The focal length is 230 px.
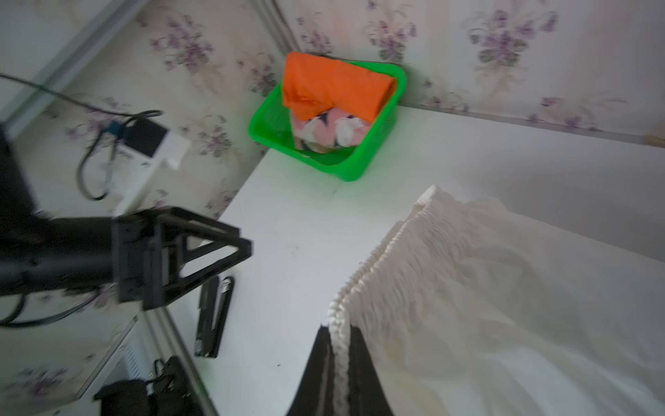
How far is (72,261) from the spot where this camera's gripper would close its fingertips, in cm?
22.1

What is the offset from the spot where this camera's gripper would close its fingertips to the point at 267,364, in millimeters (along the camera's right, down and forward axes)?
(-116, 209, 316)

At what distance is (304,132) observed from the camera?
1.953ft

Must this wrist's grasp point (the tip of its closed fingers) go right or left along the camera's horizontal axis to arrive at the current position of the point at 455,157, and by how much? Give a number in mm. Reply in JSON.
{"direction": "right", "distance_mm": 229}

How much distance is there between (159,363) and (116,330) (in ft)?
0.71

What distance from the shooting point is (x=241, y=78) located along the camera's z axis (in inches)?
25.51

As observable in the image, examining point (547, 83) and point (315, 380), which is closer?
point (315, 380)

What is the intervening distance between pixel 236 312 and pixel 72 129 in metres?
0.47

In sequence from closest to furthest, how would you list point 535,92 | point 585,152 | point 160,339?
point 585,152 < point 535,92 < point 160,339

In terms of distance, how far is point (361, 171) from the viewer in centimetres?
49.7

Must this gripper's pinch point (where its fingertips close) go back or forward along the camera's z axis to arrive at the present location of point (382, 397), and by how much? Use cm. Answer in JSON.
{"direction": "back", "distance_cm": 3.4}

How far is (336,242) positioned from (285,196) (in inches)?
7.30

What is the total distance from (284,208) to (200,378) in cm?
35.8

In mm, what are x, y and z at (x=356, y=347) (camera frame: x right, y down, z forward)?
(8, 45, 79)

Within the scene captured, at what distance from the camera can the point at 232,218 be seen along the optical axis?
2.013ft

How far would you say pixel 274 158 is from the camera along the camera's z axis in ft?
2.11

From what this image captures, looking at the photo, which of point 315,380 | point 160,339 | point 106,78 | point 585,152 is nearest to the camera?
point 315,380

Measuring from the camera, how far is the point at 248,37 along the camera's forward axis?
2.053ft

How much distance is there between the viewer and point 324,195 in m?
0.52

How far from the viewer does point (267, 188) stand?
60.4cm

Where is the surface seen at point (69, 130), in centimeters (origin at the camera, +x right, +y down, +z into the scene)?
(-51.7, -13.9, 45.5)

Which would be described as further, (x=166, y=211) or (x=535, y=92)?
(x=535, y=92)

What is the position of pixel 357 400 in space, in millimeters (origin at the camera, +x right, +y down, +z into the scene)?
(7, 49, 63)

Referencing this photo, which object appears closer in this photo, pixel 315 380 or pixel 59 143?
pixel 315 380

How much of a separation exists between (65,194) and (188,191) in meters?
0.23

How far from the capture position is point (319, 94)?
1.771 feet

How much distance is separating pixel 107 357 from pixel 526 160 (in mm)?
1023
